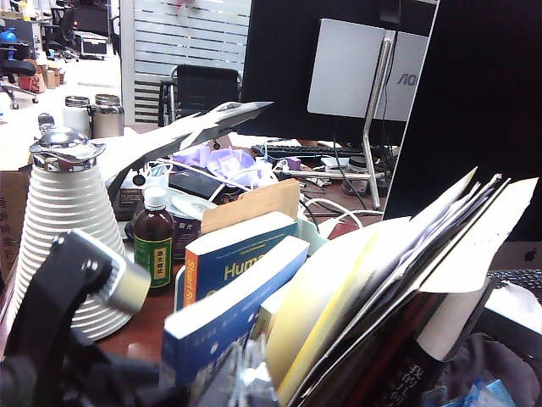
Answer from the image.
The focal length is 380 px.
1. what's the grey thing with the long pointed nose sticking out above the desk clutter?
it looks like a model jet plane.
2. Which object has the greater depth, the blue book near 246,292 or point 157,302?
point 157,302
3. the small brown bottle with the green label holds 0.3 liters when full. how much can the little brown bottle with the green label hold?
it holds 0.3 liters when full.
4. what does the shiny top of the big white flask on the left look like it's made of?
shiny metal
5. What depth would a depth sensor at the camera report for point 96,323?
52.6 cm
6. Quick check: how far is the blue book near 246,292 from point 444,309?
14.0 cm
7. What distance separates point 437,194 from the camera?
61.2 cm
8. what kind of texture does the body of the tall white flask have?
horizontal ridges all the way around
